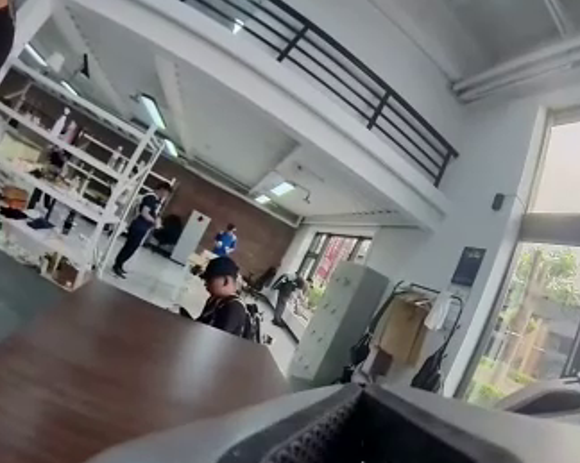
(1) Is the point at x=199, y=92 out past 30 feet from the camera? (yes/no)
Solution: No
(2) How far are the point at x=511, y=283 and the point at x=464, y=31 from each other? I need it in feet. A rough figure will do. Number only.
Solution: 13
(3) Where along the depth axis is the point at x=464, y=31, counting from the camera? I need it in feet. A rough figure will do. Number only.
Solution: 10
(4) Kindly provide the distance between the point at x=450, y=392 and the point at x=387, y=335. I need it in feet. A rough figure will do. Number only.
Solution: 3
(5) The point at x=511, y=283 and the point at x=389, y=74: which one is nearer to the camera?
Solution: point at x=511, y=283
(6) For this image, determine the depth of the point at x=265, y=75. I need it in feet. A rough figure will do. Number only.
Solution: 8
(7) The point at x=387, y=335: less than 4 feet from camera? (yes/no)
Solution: No
